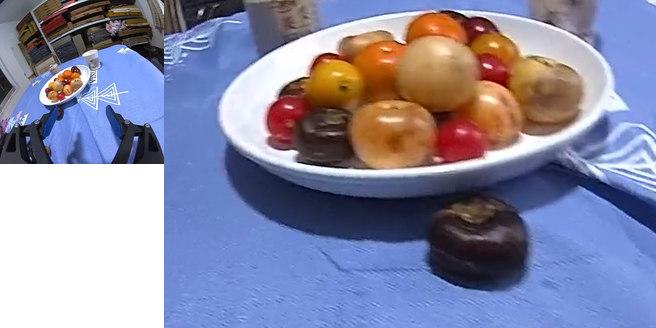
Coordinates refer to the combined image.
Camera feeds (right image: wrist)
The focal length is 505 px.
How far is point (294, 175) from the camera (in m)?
0.252
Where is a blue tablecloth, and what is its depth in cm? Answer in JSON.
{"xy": [351, 317], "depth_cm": 20.8}
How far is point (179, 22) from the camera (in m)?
1.252
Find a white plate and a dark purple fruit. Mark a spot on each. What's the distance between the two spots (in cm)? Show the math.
White plate: pixel (260, 87), depth ≈ 35.5 cm
Dark purple fruit: pixel (478, 240), depth ≈ 20.6 cm
Offset across the image ≈ 16.6 cm
Depth offset = 35.5 − 20.6 = 14.9 cm
Straight-line distance = √(offset across the image² + depth offset²) = √(16.6² + 14.9²) = 22.3 cm
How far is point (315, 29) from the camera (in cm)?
42.2
